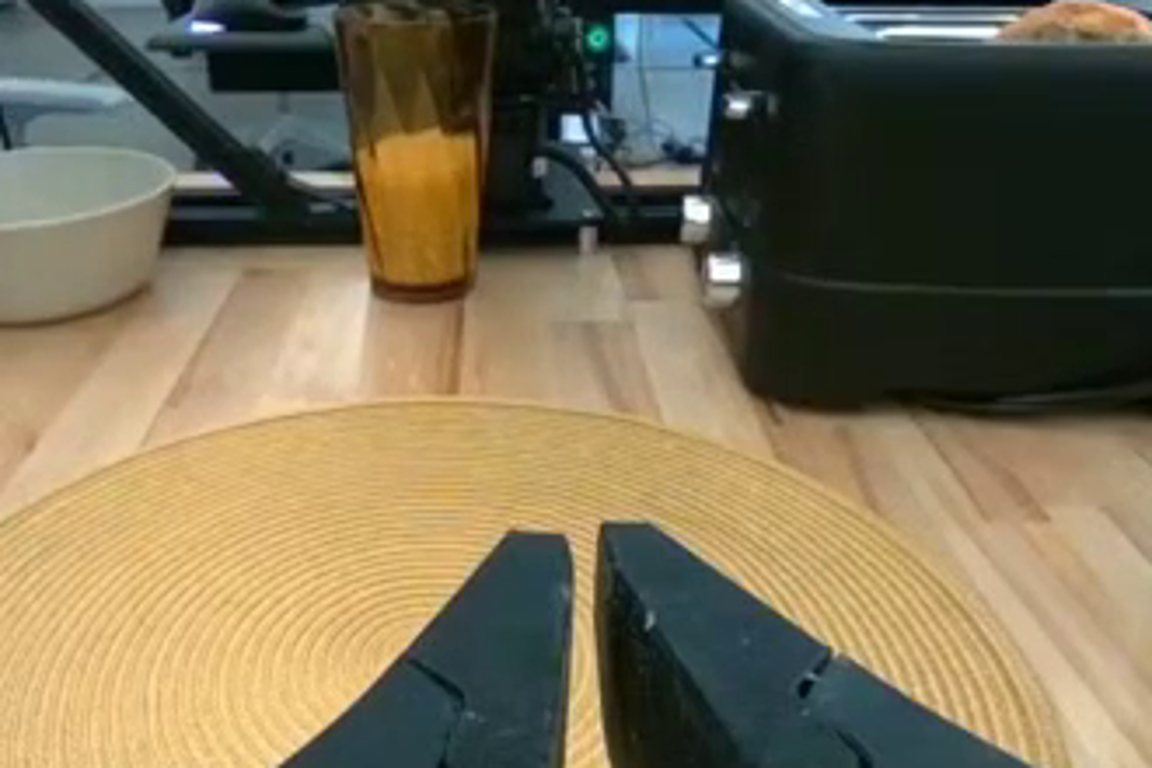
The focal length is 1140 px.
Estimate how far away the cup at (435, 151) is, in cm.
62.7
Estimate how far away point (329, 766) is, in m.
0.061
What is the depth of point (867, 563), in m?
0.408
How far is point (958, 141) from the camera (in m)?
0.467
